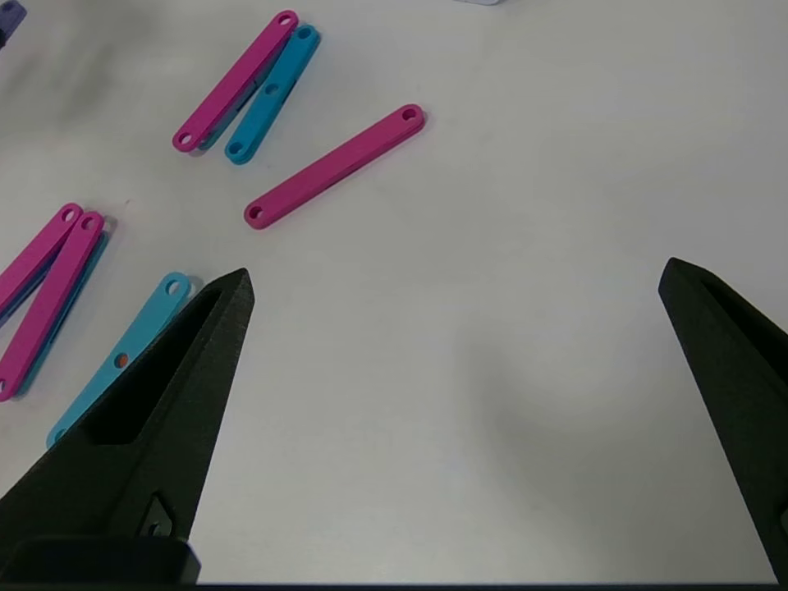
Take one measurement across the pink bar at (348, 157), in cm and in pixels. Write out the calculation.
True span ≈ 12.7 cm
Endpoints: (246, 222), (422, 111)
Span in pixels = sqrt((422 - 246)^2 + (222 - 111)^2) = 208 px
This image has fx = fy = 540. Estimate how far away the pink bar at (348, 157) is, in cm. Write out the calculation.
Distance from the camera = focal length * true span / span in pixels = 540 * 12.7 / 208 = 33.0 cm
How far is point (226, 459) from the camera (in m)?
0.279
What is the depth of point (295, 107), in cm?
36.3
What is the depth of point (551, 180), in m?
0.301
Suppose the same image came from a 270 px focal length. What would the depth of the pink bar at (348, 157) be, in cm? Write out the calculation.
Distance from the camera = focal length * true span / span in pixels = 270 * 12.7 / 208 = 16.5 cm
